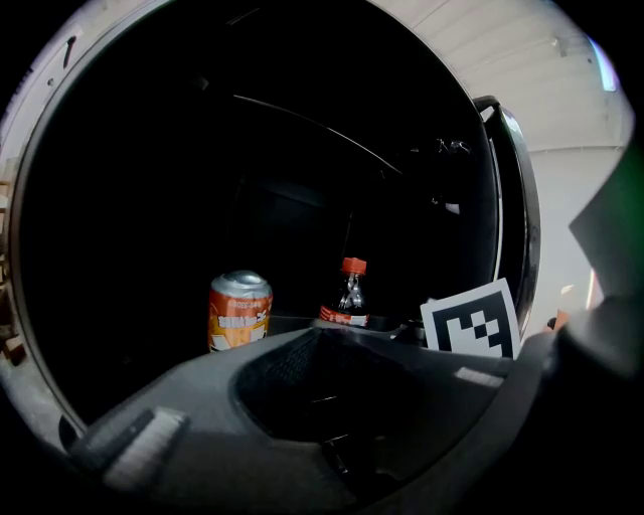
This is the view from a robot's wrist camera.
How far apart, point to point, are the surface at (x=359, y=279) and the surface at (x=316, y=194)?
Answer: 25.0 centimetres
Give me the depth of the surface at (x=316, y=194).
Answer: 34.8 centimetres
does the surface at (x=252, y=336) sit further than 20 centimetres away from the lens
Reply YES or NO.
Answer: NO
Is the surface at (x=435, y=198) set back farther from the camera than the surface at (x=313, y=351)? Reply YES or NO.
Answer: YES
